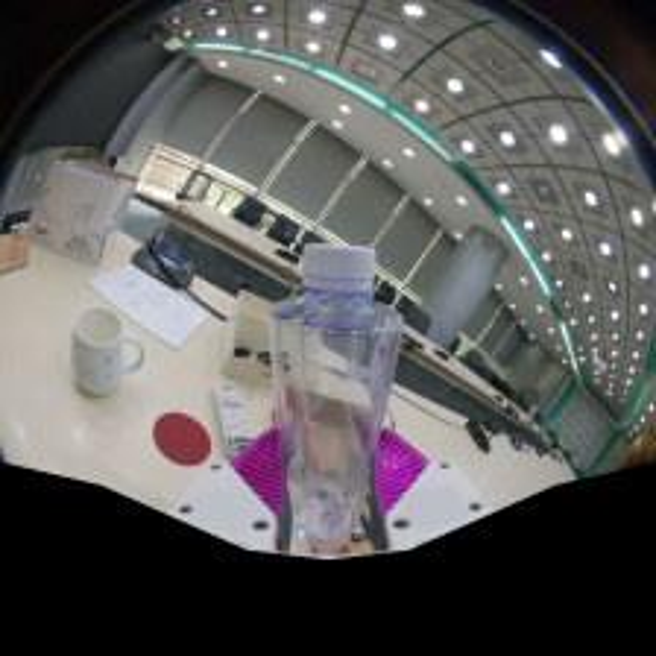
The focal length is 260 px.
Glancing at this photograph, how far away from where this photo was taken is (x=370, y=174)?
473.5 cm

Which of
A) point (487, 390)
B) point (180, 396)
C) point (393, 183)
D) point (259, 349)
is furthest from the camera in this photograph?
point (393, 183)

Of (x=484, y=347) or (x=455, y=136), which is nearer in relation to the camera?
(x=455, y=136)

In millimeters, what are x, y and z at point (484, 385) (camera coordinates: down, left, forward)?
(804, -2130, 2981)

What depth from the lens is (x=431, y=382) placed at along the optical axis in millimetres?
3556

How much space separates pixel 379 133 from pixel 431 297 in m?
3.024

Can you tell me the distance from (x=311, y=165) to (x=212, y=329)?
4972 millimetres

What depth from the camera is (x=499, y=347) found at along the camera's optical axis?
7.856 metres

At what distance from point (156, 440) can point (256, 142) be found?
17.161 ft

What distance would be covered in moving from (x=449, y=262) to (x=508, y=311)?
4880 millimetres

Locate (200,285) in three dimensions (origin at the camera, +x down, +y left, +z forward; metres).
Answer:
(-0.126, 0.394, 0.706)

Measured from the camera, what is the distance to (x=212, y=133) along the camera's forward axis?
337.2 centimetres

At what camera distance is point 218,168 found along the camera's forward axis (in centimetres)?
383.2

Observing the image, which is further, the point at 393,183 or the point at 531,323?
the point at 531,323

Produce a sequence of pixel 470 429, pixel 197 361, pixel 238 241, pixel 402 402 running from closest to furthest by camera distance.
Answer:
1. pixel 197 361
2. pixel 402 402
3. pixel 470 429
4. pixel 238 241

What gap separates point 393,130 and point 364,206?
2.340 metres

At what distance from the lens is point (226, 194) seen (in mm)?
4041

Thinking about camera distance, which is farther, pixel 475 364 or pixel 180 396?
pixel 475 364

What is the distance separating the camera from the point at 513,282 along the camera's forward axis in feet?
16.129

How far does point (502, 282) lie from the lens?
5.601m

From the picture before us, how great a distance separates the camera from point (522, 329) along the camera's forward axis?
7.551 meters

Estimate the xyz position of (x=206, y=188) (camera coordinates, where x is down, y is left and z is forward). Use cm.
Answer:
(-254.1, 227.2, 381.3)

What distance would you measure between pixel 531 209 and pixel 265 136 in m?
4.654
